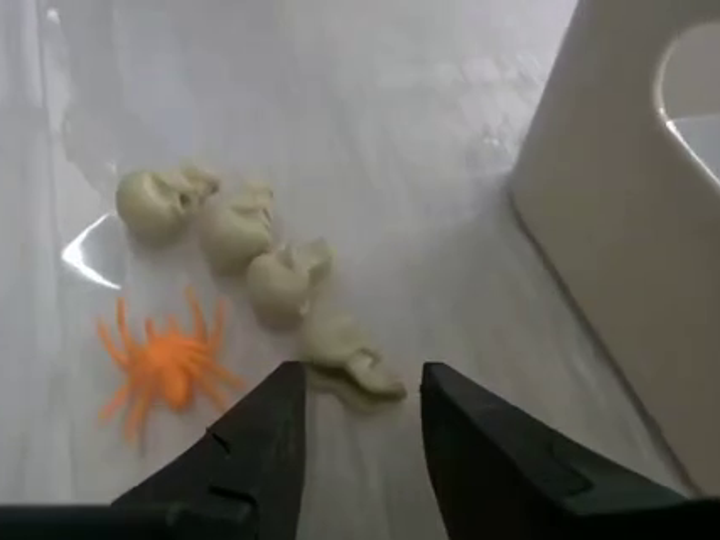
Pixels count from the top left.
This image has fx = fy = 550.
How much more forward travel do the fingers need to be level with the grey rectangular tray at (665, 287) in cm?
0.5

Where is the grey rectangular tray at (665, 287) left-right relative to the gripper fingers, and how far in cm? Positive means right.
+5.6

Is the grey rectangular tray at (665, 287) higher or lower than the gripper's aim point in the wrist camera, and by what distance in cm? Count up as positive.
+2.1

